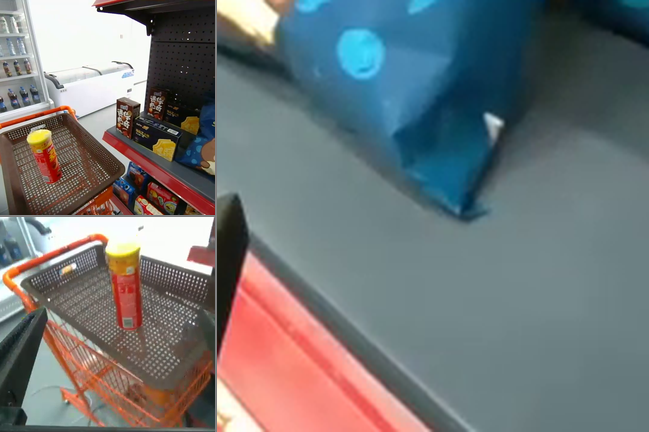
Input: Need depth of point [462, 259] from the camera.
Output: 256 millimeters
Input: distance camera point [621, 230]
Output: 261 millimeters
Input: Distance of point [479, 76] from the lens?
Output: 275 millimeters
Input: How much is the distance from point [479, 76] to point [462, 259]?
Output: 65 millimeters
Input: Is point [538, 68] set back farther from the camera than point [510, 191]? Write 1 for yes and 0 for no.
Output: 1
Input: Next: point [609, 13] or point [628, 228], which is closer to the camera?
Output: point [628, 228]
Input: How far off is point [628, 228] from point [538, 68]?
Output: 111 millimeters
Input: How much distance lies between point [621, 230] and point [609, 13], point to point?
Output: 166 millimeters
